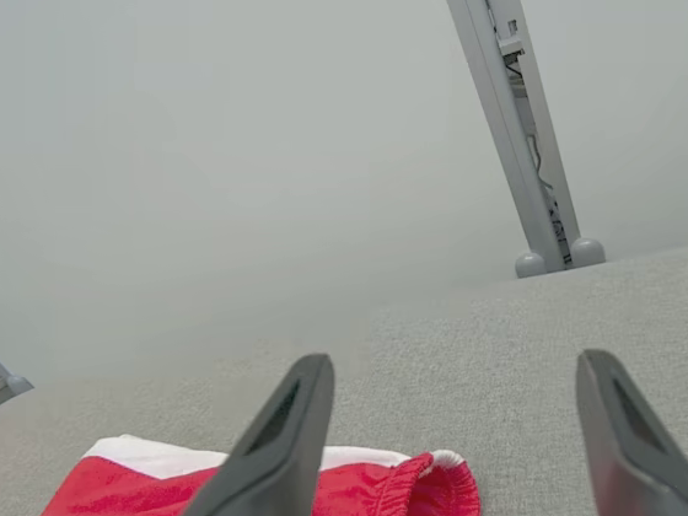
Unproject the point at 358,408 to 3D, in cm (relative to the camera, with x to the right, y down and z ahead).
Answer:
(0.9, 9.4, 37.3)

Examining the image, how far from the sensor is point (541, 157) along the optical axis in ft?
2.18

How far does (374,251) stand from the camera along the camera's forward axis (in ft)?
2.57

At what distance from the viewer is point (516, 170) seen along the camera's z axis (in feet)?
2.22

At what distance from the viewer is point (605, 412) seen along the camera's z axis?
0.08 metres

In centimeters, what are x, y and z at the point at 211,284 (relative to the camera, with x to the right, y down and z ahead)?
(-18.2, 3.9, 89.4)

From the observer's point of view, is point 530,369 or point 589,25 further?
point 589,25

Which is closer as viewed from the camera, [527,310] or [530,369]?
[530,369]

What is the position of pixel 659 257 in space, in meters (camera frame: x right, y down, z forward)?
(0.228, -0.002, 0.408)

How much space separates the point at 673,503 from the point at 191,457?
334 mm

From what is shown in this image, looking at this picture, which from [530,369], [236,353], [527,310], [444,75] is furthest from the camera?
[444,75]

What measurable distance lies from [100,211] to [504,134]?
0.56 metres

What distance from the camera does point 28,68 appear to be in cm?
80.6

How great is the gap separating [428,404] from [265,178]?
19.34 inches

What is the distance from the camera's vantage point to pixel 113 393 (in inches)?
22.76

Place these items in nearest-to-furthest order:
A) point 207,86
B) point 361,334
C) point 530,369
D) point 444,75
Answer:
point 530,369 < point 361,334 < point 444,75 < point 207,86

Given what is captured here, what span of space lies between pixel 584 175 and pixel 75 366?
872mm

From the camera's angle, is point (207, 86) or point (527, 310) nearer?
point (527, 310)

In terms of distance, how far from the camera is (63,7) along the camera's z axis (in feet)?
2.47

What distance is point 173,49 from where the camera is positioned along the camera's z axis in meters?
0.73

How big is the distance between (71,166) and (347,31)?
0.42 metres

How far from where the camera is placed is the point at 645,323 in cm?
33.1

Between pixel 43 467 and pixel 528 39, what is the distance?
1.899 ft
